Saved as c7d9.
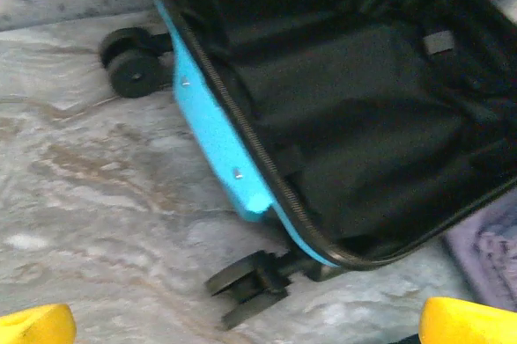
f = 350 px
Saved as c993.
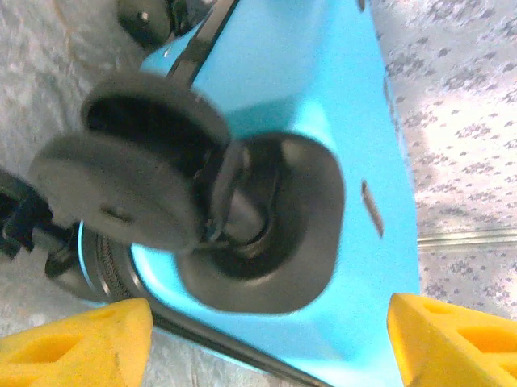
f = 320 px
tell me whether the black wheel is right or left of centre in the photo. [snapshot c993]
Left
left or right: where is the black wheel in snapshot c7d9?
Left
